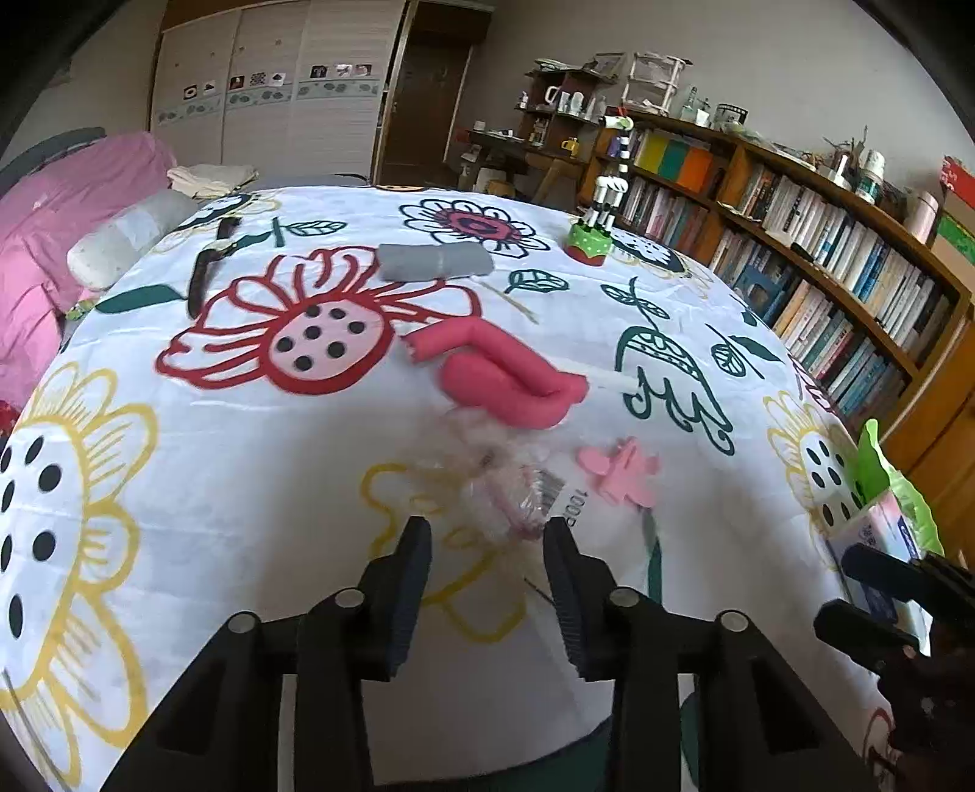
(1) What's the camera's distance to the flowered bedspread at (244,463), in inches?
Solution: Estimated at 5.1 inches.
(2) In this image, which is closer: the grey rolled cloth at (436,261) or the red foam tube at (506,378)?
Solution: That's the red foam tube.
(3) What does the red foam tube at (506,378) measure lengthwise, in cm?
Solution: About 7.8 centimeters, I think.
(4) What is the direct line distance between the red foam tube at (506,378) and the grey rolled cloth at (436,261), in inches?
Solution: They're about 4.7 inches apart.
